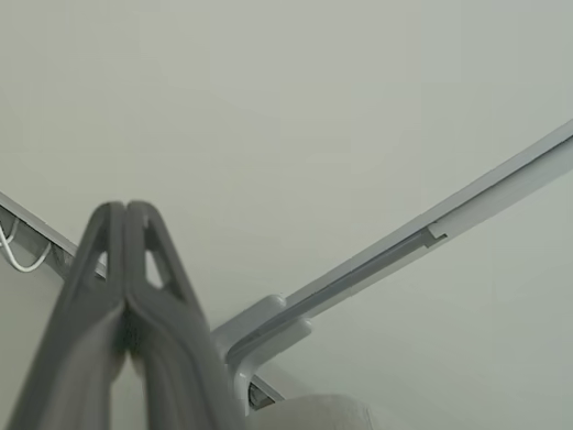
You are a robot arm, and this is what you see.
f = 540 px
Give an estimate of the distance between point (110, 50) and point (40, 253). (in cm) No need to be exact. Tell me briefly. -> approx 39 centimeters
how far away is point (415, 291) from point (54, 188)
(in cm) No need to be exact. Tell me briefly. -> It comes to 62 centimeters.
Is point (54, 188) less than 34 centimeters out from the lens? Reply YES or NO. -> NO
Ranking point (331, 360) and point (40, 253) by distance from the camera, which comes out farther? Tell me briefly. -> Point (331, 360) is farther.
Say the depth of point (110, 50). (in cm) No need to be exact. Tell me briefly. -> About 64 centimeters.
